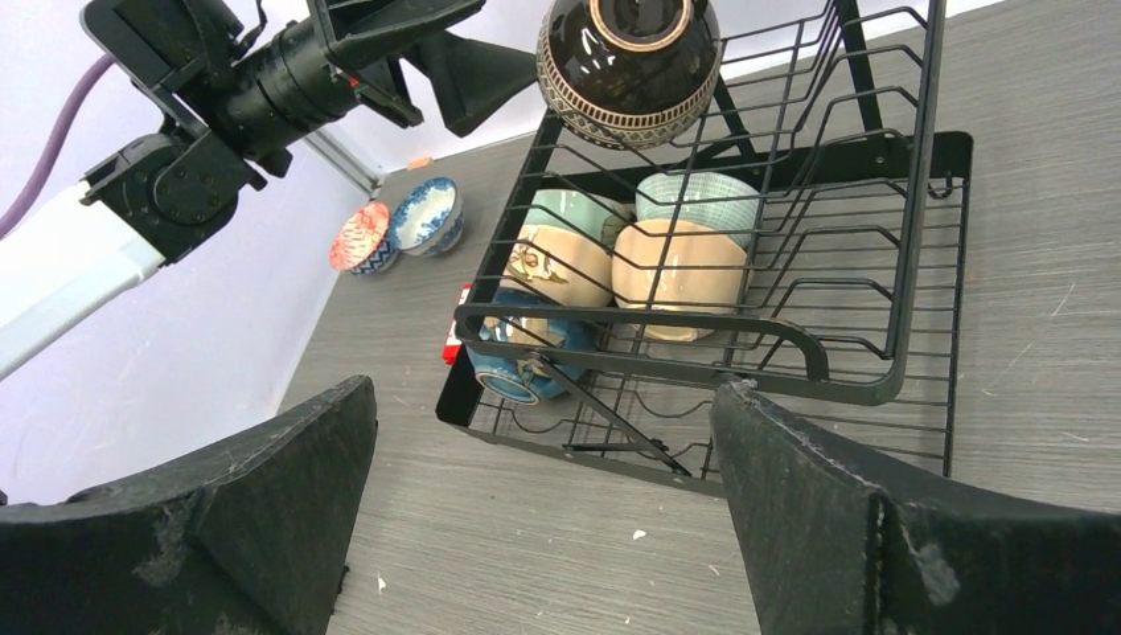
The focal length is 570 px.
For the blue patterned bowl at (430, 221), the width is 4 in.
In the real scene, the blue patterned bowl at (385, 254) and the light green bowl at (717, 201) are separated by 20 in, point to point.
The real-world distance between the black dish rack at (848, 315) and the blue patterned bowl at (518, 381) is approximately 11 in.
